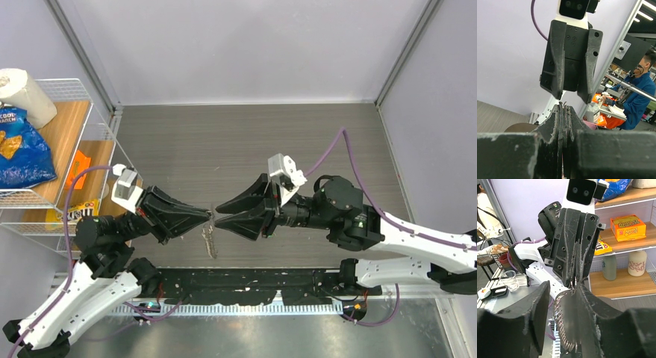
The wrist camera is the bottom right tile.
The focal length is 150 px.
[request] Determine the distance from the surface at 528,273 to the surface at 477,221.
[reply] 39.1 inches
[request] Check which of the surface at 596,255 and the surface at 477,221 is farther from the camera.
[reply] the surface at 477,221
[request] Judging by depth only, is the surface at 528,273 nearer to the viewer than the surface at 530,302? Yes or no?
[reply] no
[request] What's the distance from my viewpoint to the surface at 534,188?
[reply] 22.5 inches
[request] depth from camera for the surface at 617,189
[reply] 17.2 inches
